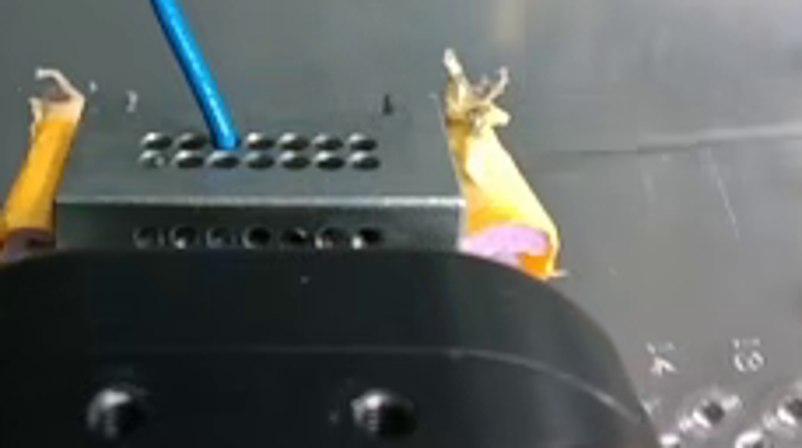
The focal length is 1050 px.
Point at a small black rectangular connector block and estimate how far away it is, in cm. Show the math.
Position in the image: (323, 183)
Endpoints: (64, 180), (453, 180)
Size in pixels = 453 - 64 = 389 px
Actual size ~ 4.1 cm
Depth = focal length * actual size / size in pixels = 1050 * 4.1 / 389 = 11.1 cm
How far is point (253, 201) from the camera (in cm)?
10.6
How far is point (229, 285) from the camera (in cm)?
8.6
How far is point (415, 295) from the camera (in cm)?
8.5
